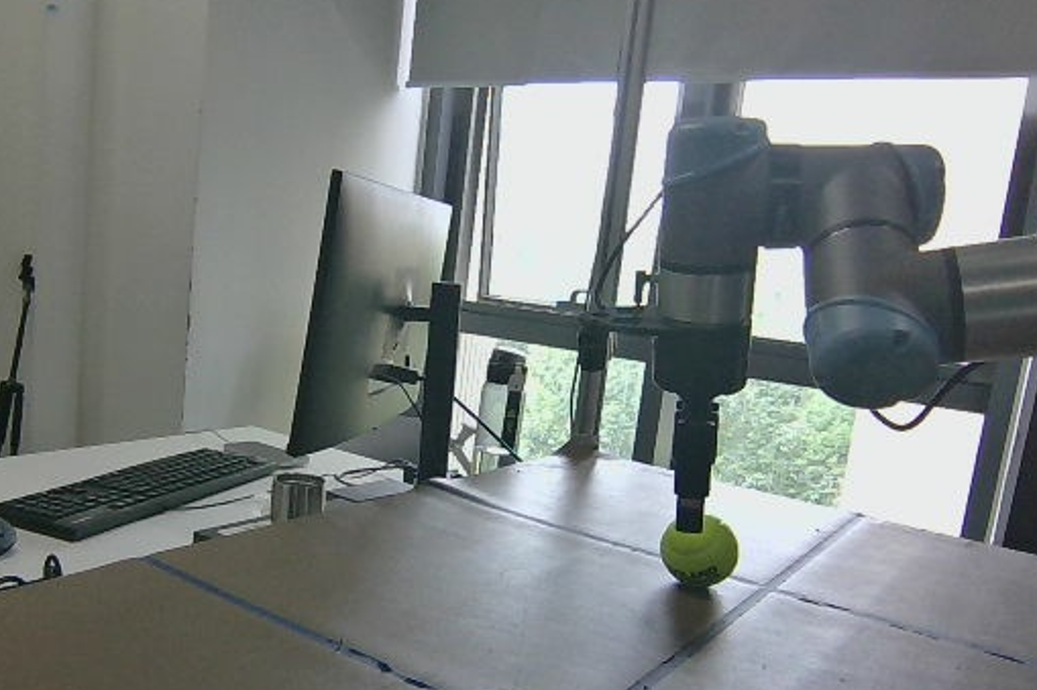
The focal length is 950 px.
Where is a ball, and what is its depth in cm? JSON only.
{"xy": [701, 560], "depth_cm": 83.5}
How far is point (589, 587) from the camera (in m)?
0.831
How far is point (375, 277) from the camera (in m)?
1.173
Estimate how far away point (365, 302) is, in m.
1.155
